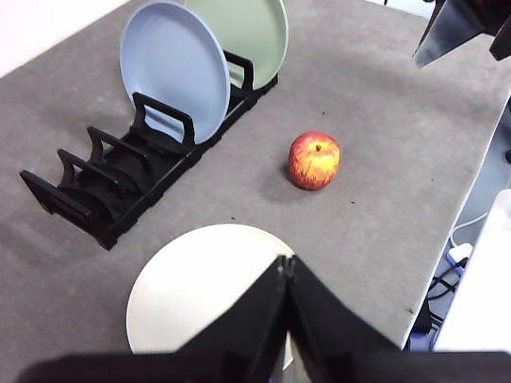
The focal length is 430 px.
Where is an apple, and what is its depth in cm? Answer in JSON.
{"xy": [314, 156], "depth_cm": 56.4}
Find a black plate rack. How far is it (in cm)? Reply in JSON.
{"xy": [105, 191], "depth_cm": 56.9}
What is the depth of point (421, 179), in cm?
62.1
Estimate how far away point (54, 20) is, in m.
0.81
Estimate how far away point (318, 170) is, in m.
0.56
